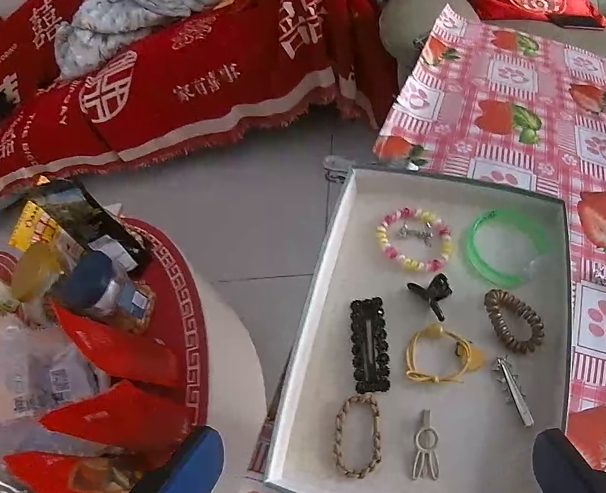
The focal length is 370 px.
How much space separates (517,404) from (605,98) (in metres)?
0.498

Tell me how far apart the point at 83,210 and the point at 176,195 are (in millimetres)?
770

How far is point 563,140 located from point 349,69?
28.51 inches

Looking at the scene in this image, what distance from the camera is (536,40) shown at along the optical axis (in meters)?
0.499

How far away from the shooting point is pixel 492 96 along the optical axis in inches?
16.98

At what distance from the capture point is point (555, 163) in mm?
351

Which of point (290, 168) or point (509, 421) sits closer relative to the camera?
point (509, 421)

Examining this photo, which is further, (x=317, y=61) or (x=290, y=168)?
(x=290, y=168)

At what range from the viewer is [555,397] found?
0.216 metres

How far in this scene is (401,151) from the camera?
40.6cm

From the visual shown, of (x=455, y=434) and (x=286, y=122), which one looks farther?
(x=286, y=122)

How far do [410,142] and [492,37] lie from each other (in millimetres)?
333

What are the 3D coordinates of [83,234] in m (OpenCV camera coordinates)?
(-0.381, -0.041, 0.562)

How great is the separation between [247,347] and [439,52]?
66.5 centimetres

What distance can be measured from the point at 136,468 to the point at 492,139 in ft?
2.138

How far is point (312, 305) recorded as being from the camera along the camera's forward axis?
296 mm

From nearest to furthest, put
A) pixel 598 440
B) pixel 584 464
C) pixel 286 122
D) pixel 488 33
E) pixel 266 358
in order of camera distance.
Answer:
pixel 584 464
pixel 598 440
pixel 488 33
pixel 266 358
pixel 286 122

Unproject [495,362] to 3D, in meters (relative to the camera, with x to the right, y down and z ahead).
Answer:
(0.152, 0.089, 0.254)

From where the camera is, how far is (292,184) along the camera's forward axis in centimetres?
112.9

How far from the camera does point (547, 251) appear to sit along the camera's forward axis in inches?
11.25

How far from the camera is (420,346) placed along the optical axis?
10.92 inches

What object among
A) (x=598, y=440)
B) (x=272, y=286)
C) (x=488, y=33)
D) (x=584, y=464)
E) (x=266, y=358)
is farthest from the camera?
(x=272, y=286)

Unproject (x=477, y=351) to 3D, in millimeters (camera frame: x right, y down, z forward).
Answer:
(137, 80, 260)
